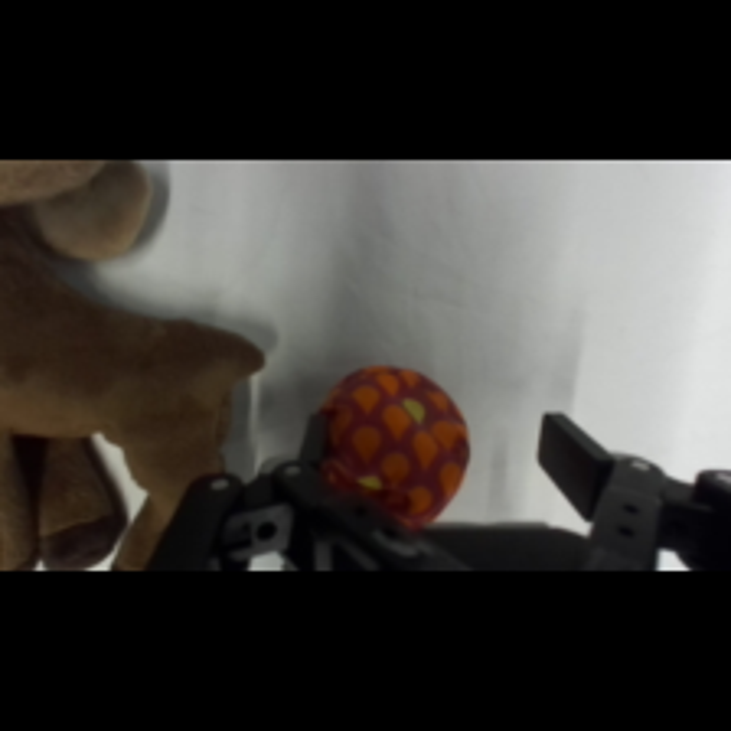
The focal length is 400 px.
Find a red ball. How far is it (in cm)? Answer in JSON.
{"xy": [396, 438], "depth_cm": 13.8}
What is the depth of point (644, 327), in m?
0.200
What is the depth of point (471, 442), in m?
0.194
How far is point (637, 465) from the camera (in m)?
0.108
